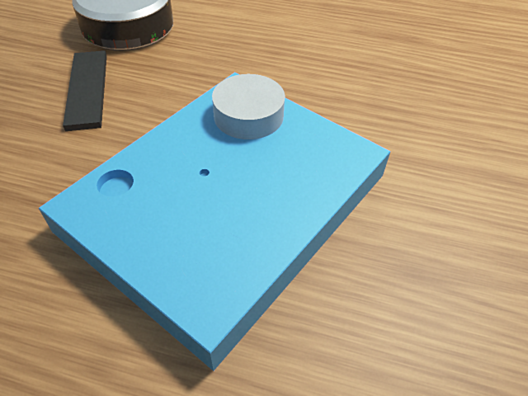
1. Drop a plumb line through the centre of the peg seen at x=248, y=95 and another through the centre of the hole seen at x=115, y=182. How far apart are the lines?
around 4.0 inches
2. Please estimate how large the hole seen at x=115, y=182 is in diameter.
around 0.9 inches
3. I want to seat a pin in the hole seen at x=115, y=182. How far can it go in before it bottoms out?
around 0.3 inches
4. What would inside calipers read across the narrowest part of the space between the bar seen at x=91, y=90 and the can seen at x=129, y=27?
around 0.2 inches
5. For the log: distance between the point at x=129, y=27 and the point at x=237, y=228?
around 9.1 inches
